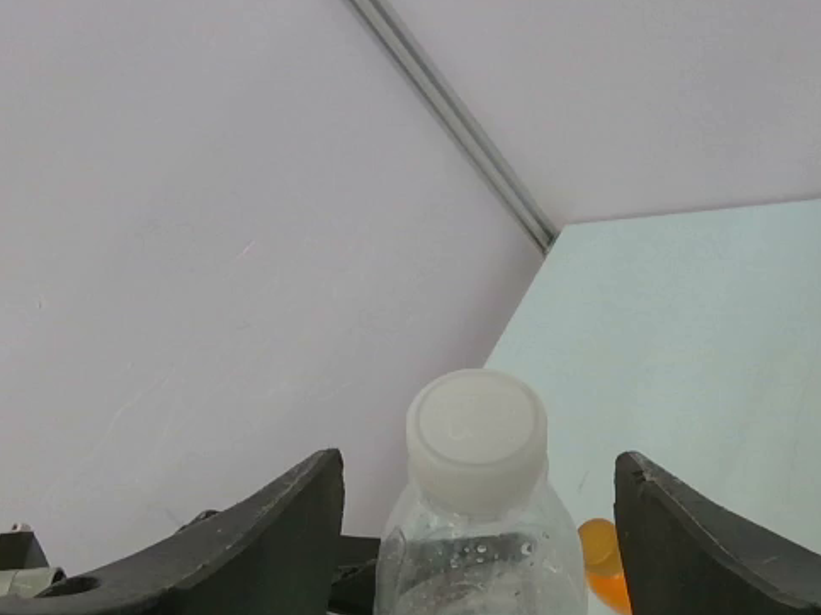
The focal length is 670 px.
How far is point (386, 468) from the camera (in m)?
0.881
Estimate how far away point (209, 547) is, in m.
0.090
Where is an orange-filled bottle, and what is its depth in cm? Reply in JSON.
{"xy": [604, 568], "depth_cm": 49.4}
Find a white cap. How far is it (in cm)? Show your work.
Pixel: (476, 423)
Endpoints: (476, 369), (476, 513)
Size in pixels = 513 − 369 = 144 px
Physical size ≈ 3.6 cm
Distance = focal length × physical size / size in pixels = 670 × 3.6 / 144 = 16.8 cm
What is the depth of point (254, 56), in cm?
71.0
